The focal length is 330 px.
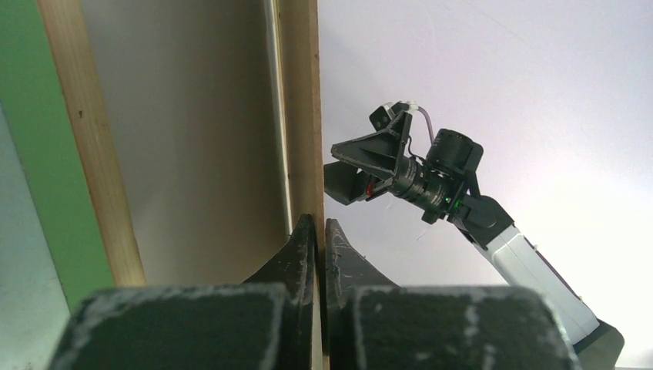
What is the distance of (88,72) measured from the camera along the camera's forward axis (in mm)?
101

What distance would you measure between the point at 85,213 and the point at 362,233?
2.343 ft

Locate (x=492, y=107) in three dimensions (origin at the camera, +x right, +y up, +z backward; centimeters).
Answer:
(34.1, 16.4, -68.3)

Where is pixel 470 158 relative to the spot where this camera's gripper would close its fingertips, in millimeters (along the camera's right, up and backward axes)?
(208, 59, -330)

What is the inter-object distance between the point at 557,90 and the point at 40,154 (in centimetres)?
80.8

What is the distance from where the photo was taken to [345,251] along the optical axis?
0.323 ft

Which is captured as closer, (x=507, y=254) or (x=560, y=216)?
(x=507, y=254)

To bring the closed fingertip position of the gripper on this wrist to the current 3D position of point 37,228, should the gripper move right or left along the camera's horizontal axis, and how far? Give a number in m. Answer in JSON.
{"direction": "left", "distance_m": 0.089}

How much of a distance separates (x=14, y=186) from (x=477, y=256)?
32.79 inches

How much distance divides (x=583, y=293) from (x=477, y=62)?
59.4 cm

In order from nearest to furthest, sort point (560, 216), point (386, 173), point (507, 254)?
point (386, 173) < point (507, 254) < point (560, 216)

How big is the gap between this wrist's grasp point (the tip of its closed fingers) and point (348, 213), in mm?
636

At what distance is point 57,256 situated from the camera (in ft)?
0.344

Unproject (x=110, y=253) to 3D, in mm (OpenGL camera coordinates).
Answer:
(-72, -22, -109)

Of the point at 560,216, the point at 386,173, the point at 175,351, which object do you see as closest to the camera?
the point at 175,351

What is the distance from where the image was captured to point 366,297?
0.112 feet

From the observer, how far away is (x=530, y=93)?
0.669m

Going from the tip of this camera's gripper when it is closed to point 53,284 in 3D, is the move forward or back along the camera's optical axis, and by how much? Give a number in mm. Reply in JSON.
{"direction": "back", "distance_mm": 43}

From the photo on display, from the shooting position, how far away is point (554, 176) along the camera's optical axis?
0.706 meters

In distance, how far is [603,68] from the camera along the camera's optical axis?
64.3cm

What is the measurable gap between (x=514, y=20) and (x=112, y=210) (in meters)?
0.758

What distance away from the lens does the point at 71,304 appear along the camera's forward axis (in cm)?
11.1

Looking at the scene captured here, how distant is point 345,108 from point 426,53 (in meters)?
0.198

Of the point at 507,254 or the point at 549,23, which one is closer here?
the point at 507,254

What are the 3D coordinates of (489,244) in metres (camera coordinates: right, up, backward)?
(0.225, -0.081, -0.461)

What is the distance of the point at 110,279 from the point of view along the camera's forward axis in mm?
109
